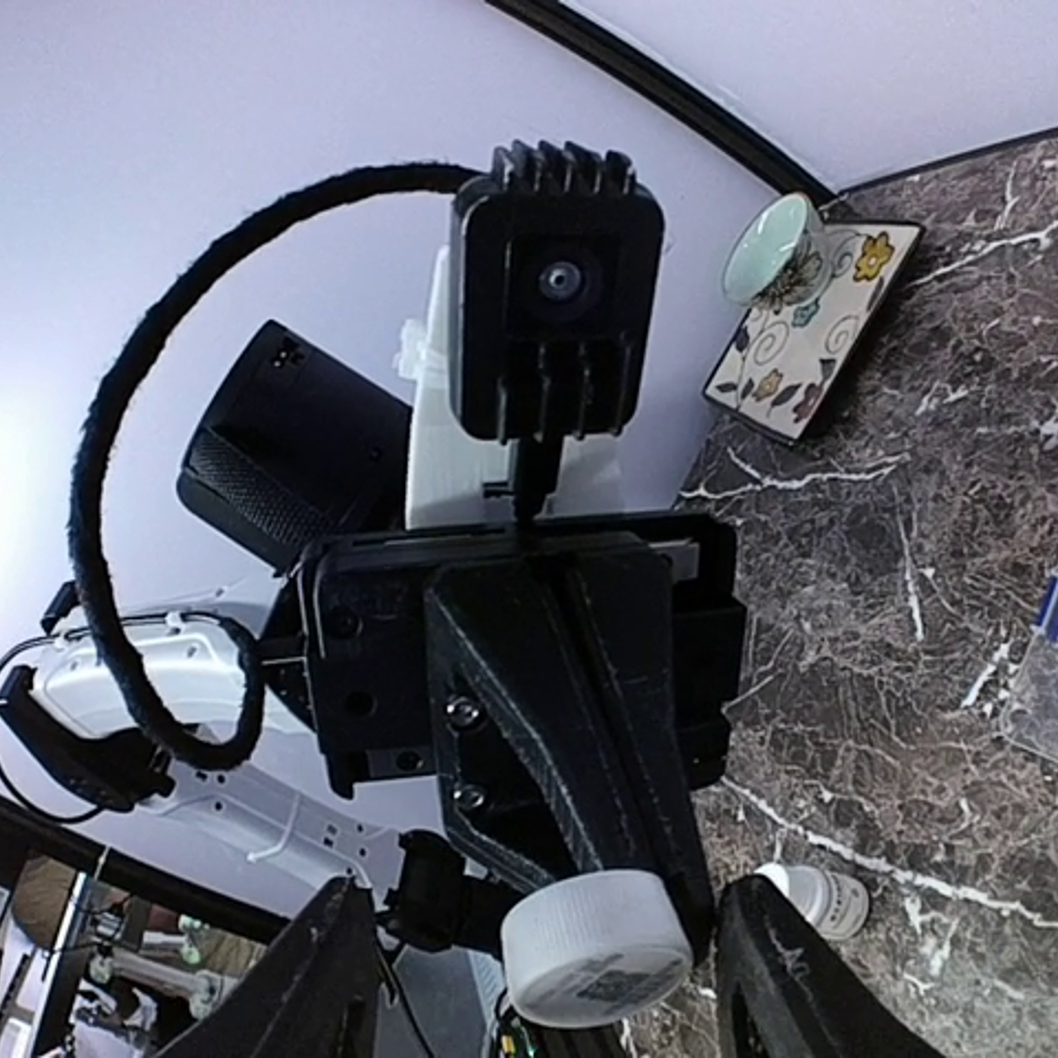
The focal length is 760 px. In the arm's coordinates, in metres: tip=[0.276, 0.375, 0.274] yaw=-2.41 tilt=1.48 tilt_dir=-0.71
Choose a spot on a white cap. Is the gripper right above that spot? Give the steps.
White cap: pixel (596, 948)
Spot straight below the gripper: (546, 914)
Error right in the picture ≈ 0.008 m
Error up in the picture ≈ -0.007 m
Picture right, in the arm's axes = (cos(yaw), sin(yaw)) = (cos(-2.41), sin(-2.41)) = (-0.744, -0.668)
Picture up, in the arm's axes = (-sin(yaw), cos(yaw)) = (0.668, -0.744)
Move = error right × picture right + error up × picture up = 0.008 × (-0.744, -0.668) + (-0.007) × (0.668, -0.744) = (-0.011, 0.000) m
Goal = tip + move = (0.276, 0.375) + (-0.011, 0.000) = (0.265, 0.375) m
Distance to move = √((-0.011)² + 0.000²) = 0.011 m
Lined up (within 0.02 m)? 0.011 < 0.02, so yes
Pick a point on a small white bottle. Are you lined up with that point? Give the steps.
Small white bottle: pixel (832, 902)
Spot straight below the gripper: (546, 914)
Error right in the picture ≈ -0.114 m, ignoring height (the point only appears right of the landing spot because of the viewpoint)
Error up in the picture ≈ 0.109 m
Picture right, in the arm's axes = (cos(yaw), sin(yaw)) = (cos(-2.41), sin(-2.41)) = (-0.744, -0.668)
Picture up, in the arm's axes = (-sin(yaw), cos(yaw)) = (0.668, -0.744)
Move = error right × picture right + error up × picture up = -0.114 × (-0.744, -0.668) + 0.109 × (0.668, -0.744) = (0.158, -0.005) m
Goal = tip + move = (0.276, 0.375) + (0.158, -0.005) = (0.434, 0.370) m
Distance to move = √(0.158² + (-0.005)²) = 0.158 m
Lined up (within 0.02 m)? 0.158 ≥ 0.02, so no
